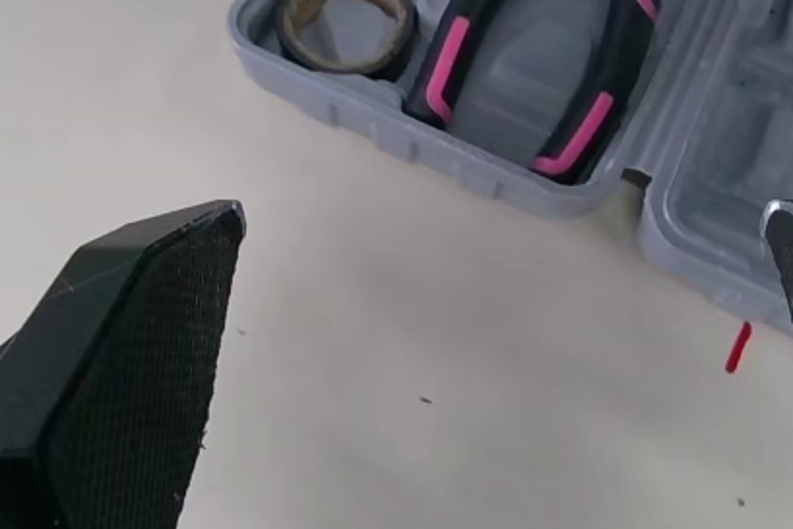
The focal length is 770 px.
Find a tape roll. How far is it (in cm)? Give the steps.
Location: (303, 4)
Edges: (278, 14), (415, 29)
Size in the image = √((415 − 278)² + (29 − 14)²) = 138 px
Actual size ≈ 4.1 cm
Distance = focal length × actual size / size in the image = 770 × 4.1 / 138 = 22.9 cm
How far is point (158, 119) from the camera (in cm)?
21.7
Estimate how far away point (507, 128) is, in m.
0.221
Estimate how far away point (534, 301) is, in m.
0.198
